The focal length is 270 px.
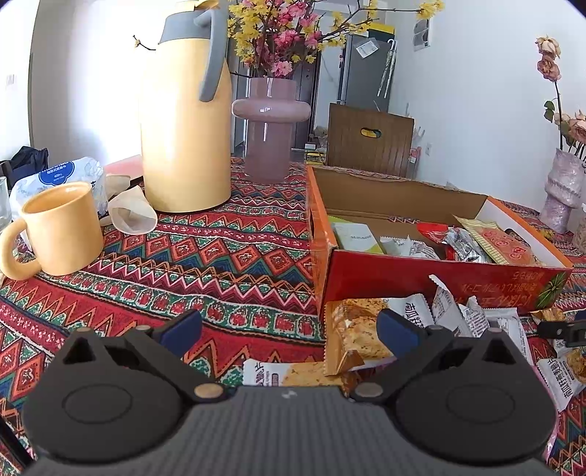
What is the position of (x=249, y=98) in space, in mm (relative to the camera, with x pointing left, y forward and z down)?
(73, 445, -265)

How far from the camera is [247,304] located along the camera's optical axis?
0.23 m

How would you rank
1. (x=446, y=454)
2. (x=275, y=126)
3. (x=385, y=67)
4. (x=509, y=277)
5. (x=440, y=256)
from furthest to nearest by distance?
(x=385, y=67) > (x=275, y=126) > (x=440, y=256) > (x=509, y=277) > (x=446, y=454)

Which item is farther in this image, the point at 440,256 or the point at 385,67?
the point at 385,67

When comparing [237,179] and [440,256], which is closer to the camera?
[440,256]

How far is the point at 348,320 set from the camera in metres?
0.17

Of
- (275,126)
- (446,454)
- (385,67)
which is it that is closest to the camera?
(446,454)

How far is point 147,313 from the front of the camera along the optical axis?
7.88 inches

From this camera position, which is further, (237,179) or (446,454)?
(237,179)

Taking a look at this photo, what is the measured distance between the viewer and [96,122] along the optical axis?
2.36 meters

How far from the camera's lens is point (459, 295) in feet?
0.65

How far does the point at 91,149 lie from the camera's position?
99.58 inches

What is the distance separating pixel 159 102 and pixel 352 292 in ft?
1.05

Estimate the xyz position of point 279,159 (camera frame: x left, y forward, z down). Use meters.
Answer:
(0.019, 0.498, -0.159)

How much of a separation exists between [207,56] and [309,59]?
291 mm

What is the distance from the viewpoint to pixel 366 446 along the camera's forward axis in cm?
4.1

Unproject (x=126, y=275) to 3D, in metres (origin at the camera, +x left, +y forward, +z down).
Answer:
(0.163, 0.237, 0.031)

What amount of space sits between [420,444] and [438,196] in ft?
1.39

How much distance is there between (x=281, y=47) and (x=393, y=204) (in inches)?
12.12

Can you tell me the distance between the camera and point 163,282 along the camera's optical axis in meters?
0.24

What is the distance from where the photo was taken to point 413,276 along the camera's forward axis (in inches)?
7.29

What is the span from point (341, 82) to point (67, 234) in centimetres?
318.9

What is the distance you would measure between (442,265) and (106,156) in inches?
134.85
